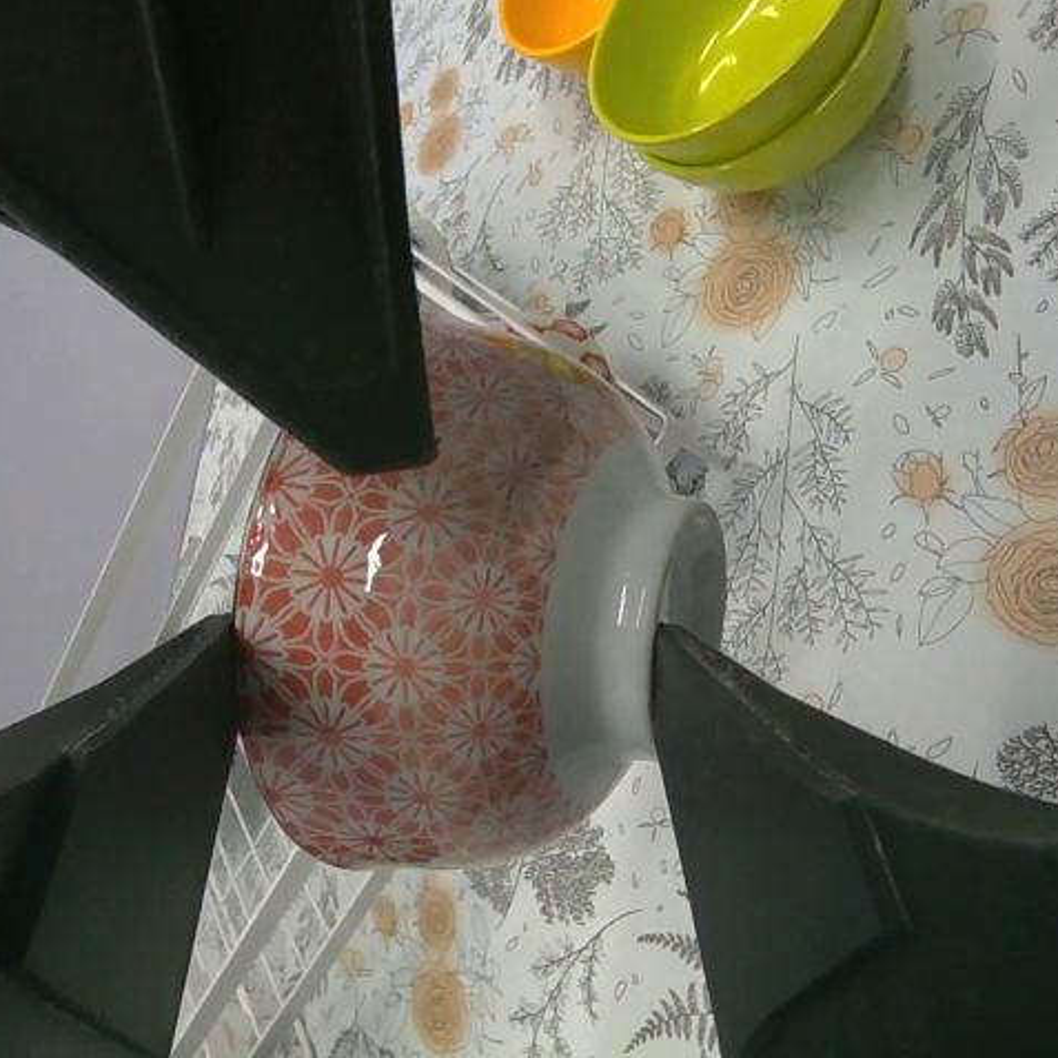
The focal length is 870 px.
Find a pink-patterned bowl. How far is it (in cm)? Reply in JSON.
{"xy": [449, 619], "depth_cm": 13.1}
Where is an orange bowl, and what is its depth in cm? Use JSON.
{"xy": [551, 27], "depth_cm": 44.1}
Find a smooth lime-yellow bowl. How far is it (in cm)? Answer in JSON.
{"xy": [699, 76], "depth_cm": 36.6}
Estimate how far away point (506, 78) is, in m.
0.517
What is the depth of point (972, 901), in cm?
5.6
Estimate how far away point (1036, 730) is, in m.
0.269
